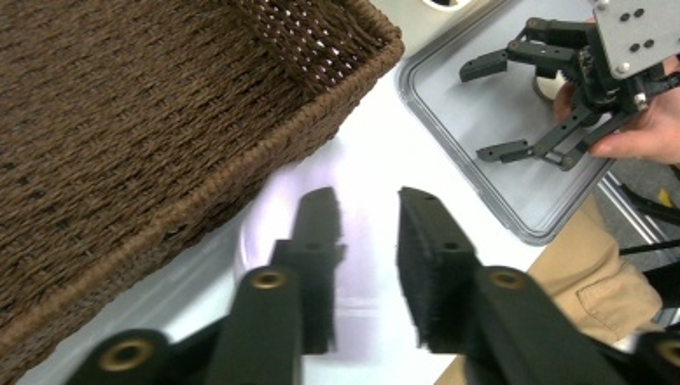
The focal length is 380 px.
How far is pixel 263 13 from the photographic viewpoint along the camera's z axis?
0.263m

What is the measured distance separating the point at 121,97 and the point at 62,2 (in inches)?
3.15

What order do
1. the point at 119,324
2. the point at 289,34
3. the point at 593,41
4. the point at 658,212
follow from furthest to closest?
1. the point at 658,212
2. the point at 593,41
3. the point at 289,34
4. the point at 119,324

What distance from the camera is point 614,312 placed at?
43.6 centimetres

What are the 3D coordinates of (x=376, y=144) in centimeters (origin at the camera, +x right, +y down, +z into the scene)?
(3.0, -3.9, 31.4)

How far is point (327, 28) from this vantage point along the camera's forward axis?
0.220 metres

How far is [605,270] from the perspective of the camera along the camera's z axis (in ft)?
1.447

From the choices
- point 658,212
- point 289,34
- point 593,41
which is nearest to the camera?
point 289,34

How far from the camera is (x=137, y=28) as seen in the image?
10.74 inches

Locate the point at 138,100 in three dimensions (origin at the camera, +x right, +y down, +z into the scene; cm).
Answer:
(-14.1, -6.4, 26.1)

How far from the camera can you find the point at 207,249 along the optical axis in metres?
0.254

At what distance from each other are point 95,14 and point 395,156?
0.247 metres

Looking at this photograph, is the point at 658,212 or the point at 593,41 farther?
the point at 658,212

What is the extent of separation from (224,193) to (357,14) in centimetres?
11.5

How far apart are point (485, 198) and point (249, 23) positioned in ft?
0.788

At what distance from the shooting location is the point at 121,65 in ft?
0.866

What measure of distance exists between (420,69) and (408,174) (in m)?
0.101

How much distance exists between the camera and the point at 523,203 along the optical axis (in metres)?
0.341

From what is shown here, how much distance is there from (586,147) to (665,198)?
54.17 inches

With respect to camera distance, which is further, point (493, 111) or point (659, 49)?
point (493, 111)

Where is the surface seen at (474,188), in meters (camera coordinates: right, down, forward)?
(0.117, -0.004, 0.332)

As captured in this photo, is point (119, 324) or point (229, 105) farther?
point (229, 105)

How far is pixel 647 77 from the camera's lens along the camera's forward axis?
10.07 inches
